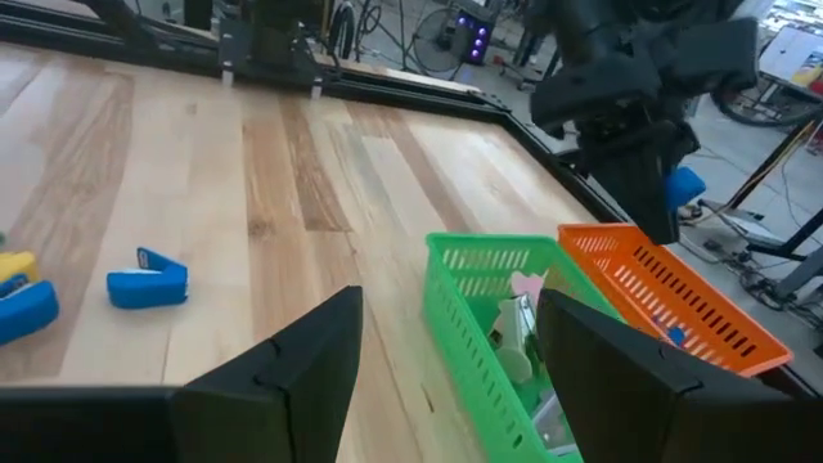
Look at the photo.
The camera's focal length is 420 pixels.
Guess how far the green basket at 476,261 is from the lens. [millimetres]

roughly 301mm

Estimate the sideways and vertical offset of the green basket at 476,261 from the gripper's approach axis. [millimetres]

right by 35mm, then down by 69mm

